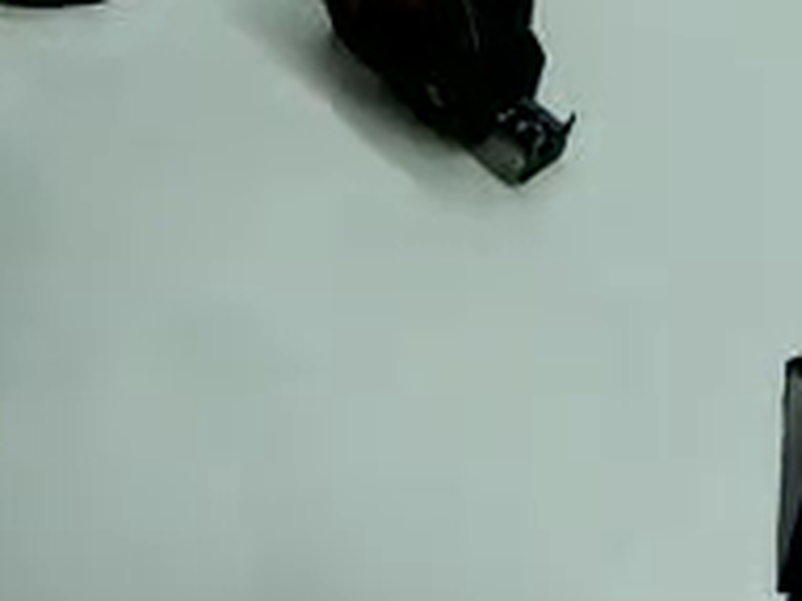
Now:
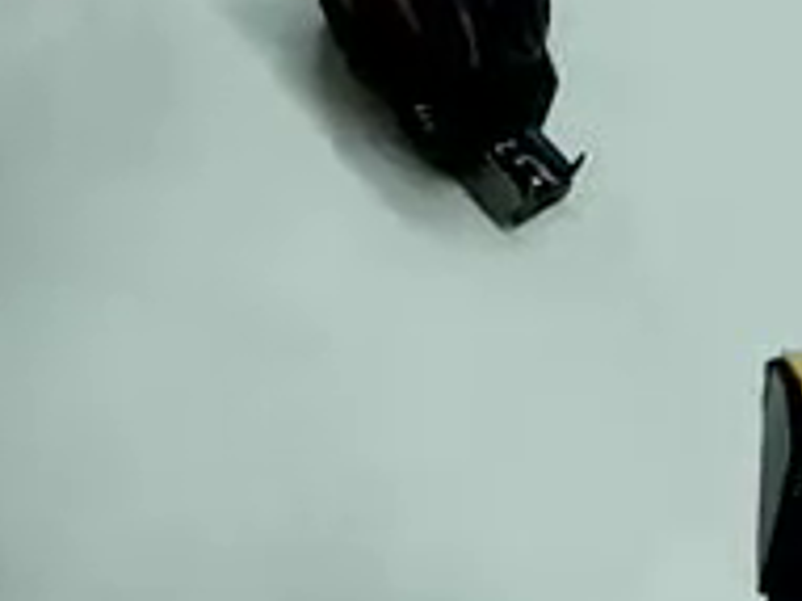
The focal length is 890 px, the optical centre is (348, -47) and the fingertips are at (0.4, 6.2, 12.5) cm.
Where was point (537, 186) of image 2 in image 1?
[539, 147]
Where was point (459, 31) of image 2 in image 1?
[461, 11]
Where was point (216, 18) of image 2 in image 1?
[232, 32]
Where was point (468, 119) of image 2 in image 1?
[473, 94]
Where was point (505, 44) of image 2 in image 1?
[499, 27]
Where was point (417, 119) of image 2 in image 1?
[428, 98]
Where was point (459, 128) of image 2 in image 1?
[466, 101]
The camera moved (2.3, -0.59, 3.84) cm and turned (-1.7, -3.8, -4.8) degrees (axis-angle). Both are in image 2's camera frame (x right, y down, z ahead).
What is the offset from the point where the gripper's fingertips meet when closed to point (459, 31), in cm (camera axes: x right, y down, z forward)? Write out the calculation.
Match in image 1: (461, 11)
Lens distortion: small
Corrected for the turn = (461, 11) rotated by (1.7, 3.8, 4.8) degrees = (517, -3)
Shift in x = 517 - 459 = 58 px
Pixels from centre = 517 - 348 = 169 px
Depth = (focal length × move right - pixels from centre × move ahead) / shift = (890 × 2.3 - 169 × 3.84) / 58 = (2047 - 648.96) / 58 = 1398.04 / 58 = 24.1 cm
Right of the camera = (x - centre x) × depth / focal length = (459 - 348) × 24.1 / 890 = 3.0 cm
Down from the camera = (y - centre y) × depth / focal length = (31 - (-47)) × 24.1 / 890 = 2.1 cm
Offset = (right, down, depth) - fingertips = (3.0, 2.1, 24.1) - (0.4, 6.2, 12.5) = (2.6, -4.1, 11.6) cm
Between the fingers? no
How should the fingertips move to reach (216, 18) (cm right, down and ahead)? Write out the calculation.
Match in image 1: (232, 32)
Lens distortion: small
Corrected for the turn = (232, 32) rotated by (1.7, 3.8, 4.8) degrees = (287, -2)
Shift in x = 287 - 216 = 71 px
Pixels from centre = 287 - 348 = -61 px
Depth = (focal length × move right - pixels from centre × move ahead) / shift = (890 × 2.3 - (-61) × 3.84) / 71 = (2047 - (-234.24)) / 71 = 2281.24 / 71 = 32.1 cm
Right of the camera = (x - centre x) × depth / focal length = (216 - 348) × 32.1 / 890 = -4.8 cm
Down from the camera = (y - centre y) × depth / focal length = (18 - (-47)) × 32.1 / 890 = 2.3 cm
Offset = (right, down, depth) - fingertips = (-4.8, 2.3, 32.1) - (0.4, 6.2, 12.5) = (-5.2, -3.9, 19.6) cm
Between the fingers? no
